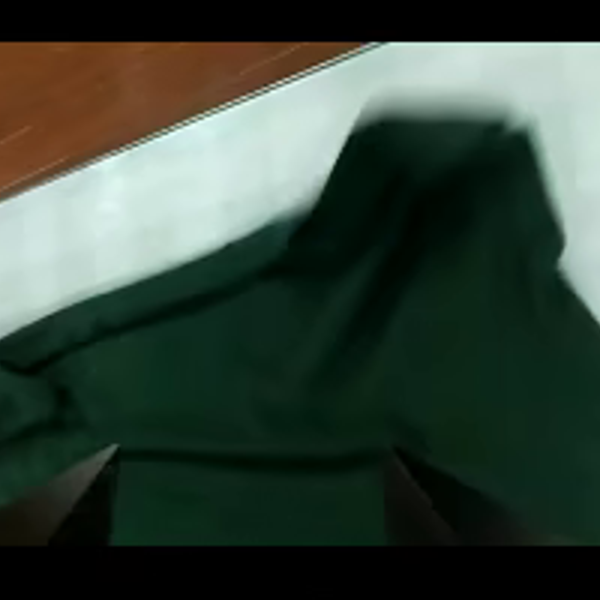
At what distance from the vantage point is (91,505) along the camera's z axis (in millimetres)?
162

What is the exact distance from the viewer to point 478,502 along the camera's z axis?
6.06 inches

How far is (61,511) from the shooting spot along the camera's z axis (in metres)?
0.146

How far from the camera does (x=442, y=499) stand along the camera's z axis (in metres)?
0.157

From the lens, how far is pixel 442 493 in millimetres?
160
